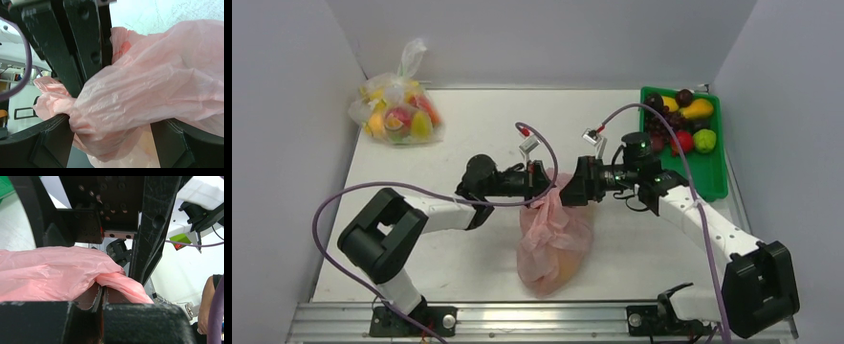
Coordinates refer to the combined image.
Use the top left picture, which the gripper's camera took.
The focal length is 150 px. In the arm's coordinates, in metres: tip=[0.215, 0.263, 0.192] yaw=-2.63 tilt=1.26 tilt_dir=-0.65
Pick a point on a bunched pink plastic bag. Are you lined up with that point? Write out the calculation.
Bunched pink plastic bag: at (152, 83)
Where the gripper would land if it went straight down: (195, 114)
Error right in the image ~ 0.056 m, ignoring height (the point only appears left of the landing spot because of the viewpoint)
Error up in the image ~ 0.014 m
Image right, in the arm's axes = (cos(yaw), sin(yaw)) = (cos(-2.63), sin(-2.63)) = (-0.872, -0.490)
Image up, in the arm's axes = (-sin(yaw), cos(yaw)) = (0.490, -0.872)
Move = error right * image right + error up * image up = 0.056 * (-0.872, -0.490) + 0.014 * (0.490, -0.872) = (-0.042, -0.040) m
Target = tip + move = (0.215, 0.263) + (-0.042, -0.040) = (0.173, 0.223) m
Length of the move = sqrt((-0.042)**2 + (-0.040)**2) = 0.058 m
Lined up (within 0.02 m)? 0.058 >= 0.02, so no
